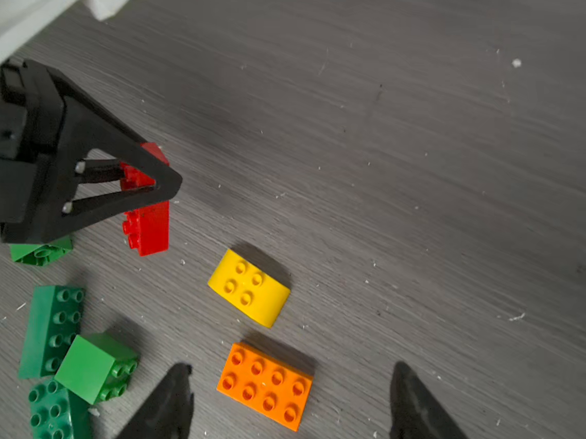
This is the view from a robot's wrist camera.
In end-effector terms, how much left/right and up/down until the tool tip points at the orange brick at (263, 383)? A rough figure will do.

2 centimeters left and 14 centimeters down

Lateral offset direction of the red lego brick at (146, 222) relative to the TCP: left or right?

Left

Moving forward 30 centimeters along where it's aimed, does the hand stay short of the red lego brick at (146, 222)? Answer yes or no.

No

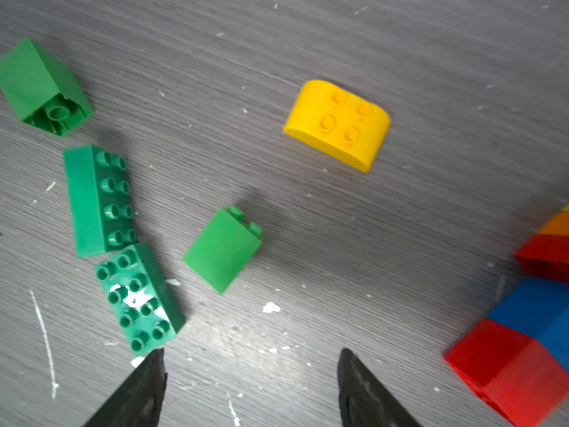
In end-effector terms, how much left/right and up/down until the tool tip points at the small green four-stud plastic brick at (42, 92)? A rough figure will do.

13 centimeters left and 9 centimeters up

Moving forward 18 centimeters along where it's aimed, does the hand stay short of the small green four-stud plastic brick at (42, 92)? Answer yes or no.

No

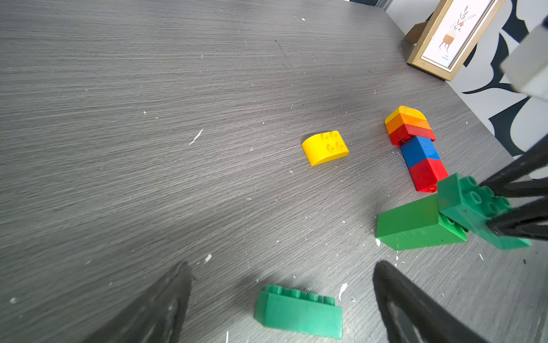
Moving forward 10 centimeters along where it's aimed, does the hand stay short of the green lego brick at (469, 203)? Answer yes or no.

No

